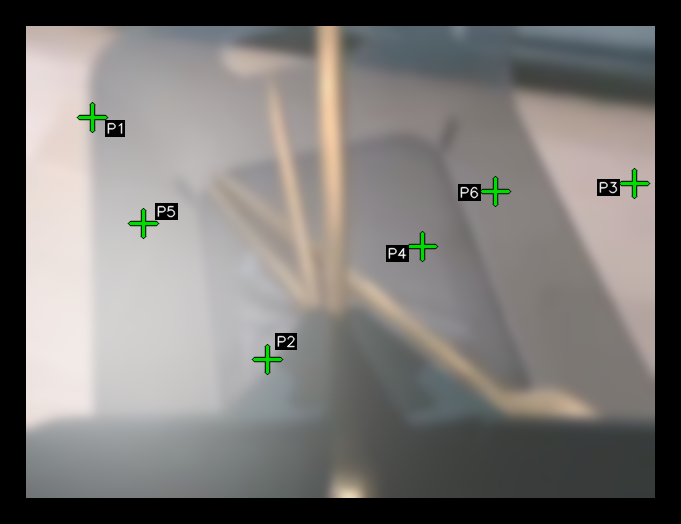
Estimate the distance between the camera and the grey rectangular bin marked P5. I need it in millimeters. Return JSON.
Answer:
{"value_mm": 197}
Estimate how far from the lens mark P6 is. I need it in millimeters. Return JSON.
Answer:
{"value_mm": 199}
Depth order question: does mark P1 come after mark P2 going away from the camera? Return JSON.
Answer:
{"value": true}
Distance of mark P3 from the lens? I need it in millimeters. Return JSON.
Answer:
{"value_mm": 199}
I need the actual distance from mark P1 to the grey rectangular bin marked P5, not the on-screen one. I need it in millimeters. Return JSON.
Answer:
{"value_mm": 80}
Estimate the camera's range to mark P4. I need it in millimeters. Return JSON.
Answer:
{"value_mm": 190}
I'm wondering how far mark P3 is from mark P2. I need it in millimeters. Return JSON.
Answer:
{"value_mm": 177}
